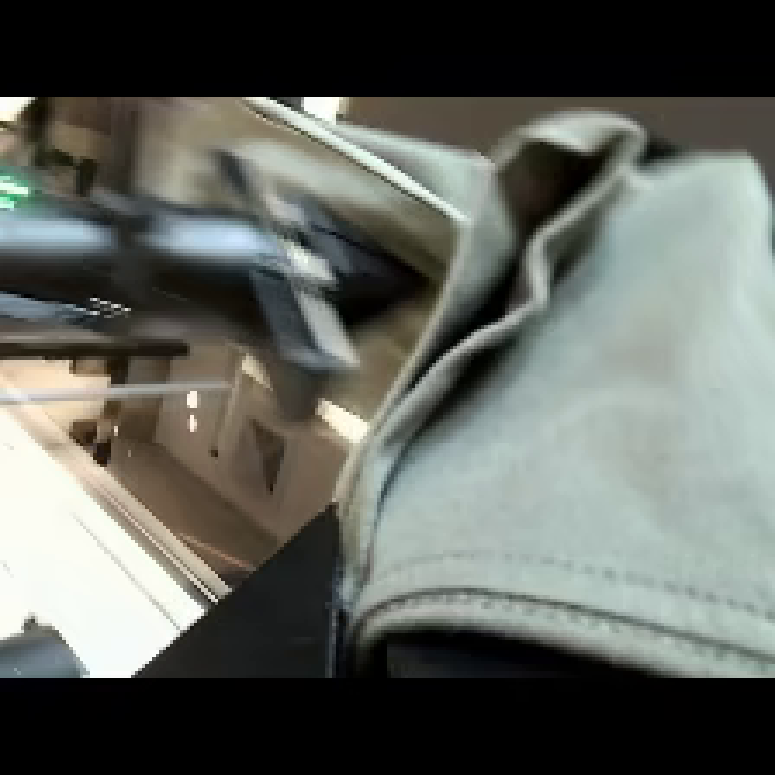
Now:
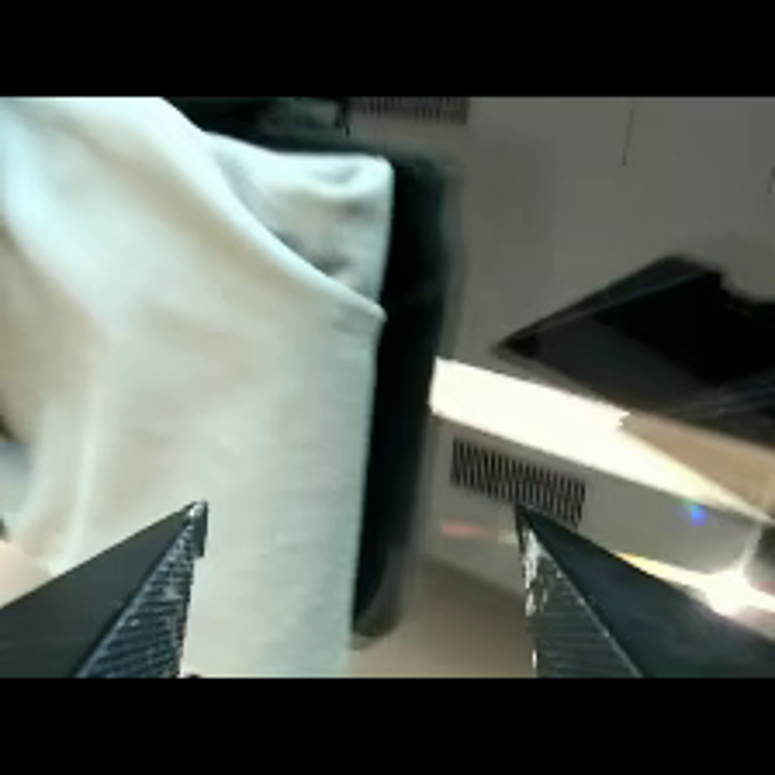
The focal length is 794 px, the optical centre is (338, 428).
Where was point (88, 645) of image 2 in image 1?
on the gripper
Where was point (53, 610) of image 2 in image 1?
on the gripper
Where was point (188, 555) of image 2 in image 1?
on the gripper
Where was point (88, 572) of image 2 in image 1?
on the gripper
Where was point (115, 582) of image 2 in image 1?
on the gripper
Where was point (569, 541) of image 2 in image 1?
on the gripper
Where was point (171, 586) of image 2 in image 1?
on the gripper
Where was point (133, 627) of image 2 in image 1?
on the gripper
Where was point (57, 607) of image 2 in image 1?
on the gripper
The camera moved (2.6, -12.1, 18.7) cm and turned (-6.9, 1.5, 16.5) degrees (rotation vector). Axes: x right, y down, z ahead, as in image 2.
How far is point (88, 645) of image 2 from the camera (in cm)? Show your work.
Match in image 1: it moves with the camera, so can't triangulate
Depth by eye ≈ 11.1 cm
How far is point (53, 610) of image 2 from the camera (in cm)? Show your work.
Match in image 1: it moves with the camera, so can't triangulate
Depth by eye ≈ 11.5 cm
